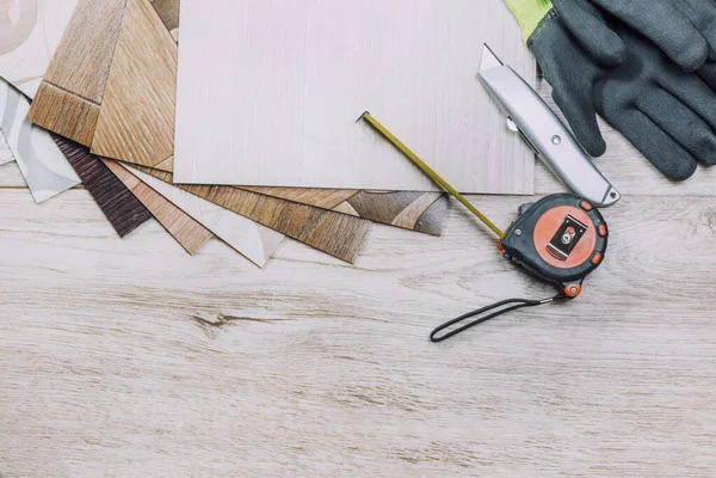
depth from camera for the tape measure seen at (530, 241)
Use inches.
about 33.1 in
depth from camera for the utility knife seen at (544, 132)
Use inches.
about 33.5 in
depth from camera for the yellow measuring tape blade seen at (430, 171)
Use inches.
about 33.6 in
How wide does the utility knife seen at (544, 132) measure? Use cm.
about 3.5 cm
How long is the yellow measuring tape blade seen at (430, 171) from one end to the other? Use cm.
about 16.3 cm
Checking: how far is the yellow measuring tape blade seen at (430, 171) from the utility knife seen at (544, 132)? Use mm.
about 105 mm
